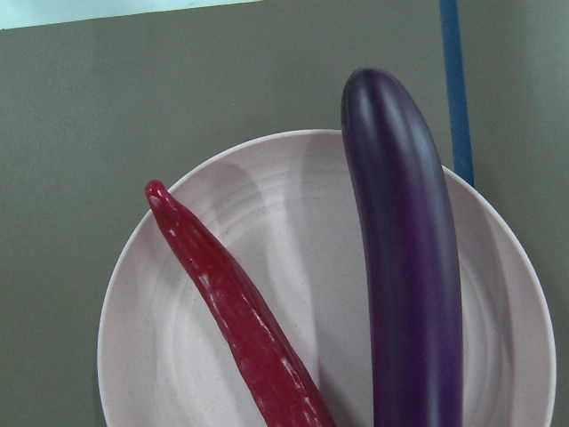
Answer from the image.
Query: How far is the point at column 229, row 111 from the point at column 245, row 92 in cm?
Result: From the point at column 229, row 111 to the point at column 245, row 92 it is 1.5 centimetres.
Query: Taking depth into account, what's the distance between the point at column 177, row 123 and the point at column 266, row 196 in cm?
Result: A straight line from the point at column 177, row 123 to the point at column 266, row 196 would be 7.8 centimetres long.
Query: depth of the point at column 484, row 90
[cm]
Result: Looking through the camera, the point at column 484, row 90 is about 23.7 centimetres away.
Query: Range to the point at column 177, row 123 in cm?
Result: Judging by eye, the point at column 177, row 123 is 26.0 centimetres from the camera.
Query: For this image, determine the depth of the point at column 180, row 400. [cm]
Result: Along the camera's viewing axis, the point at column 180, row 400 is 22.5 centimetres out.
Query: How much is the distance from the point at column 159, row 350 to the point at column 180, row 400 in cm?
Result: A string stretched from the point at column 159, row 350 to the point at column 180, row 400 would measure 2.9 centimetres.
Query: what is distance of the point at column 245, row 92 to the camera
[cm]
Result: Along the camera's viewing axis, the point at column 245, row 92 is 25.8 centimetres out.
